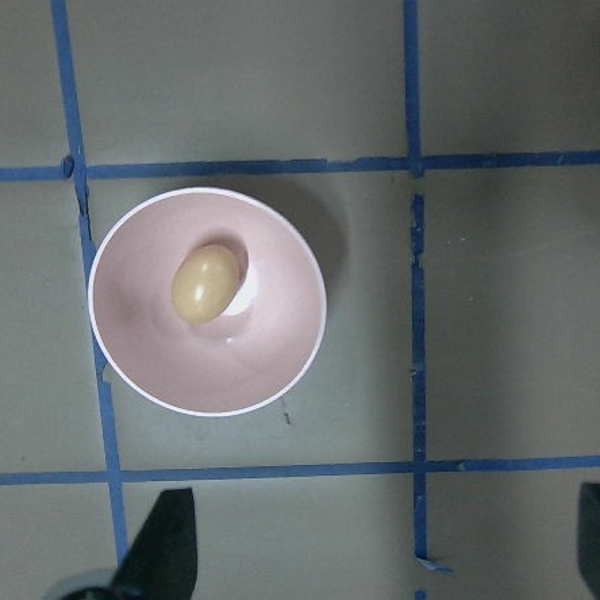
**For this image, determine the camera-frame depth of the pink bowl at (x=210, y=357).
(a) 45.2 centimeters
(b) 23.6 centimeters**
a

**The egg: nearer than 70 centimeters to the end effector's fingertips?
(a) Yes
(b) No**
a

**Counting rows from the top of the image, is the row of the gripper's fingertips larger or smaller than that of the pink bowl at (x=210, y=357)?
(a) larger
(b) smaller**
a

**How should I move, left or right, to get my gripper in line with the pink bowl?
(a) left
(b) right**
a

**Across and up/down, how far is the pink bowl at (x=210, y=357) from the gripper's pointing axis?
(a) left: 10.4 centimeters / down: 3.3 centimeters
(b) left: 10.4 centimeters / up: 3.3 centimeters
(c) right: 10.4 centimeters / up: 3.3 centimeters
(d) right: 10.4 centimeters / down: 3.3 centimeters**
a

